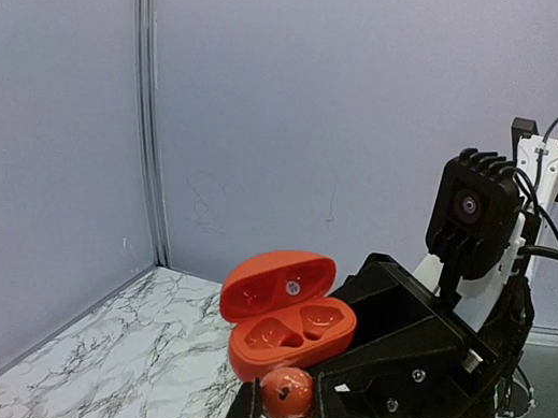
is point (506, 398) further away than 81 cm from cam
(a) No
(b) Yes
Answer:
a
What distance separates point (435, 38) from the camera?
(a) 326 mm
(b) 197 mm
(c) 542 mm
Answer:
c
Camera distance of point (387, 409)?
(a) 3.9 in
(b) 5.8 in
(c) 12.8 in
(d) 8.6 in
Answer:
b
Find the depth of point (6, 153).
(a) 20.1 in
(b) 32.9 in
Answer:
a
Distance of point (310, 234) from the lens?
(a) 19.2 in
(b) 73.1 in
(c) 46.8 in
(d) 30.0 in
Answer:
d
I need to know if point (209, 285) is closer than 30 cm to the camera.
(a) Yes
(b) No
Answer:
b
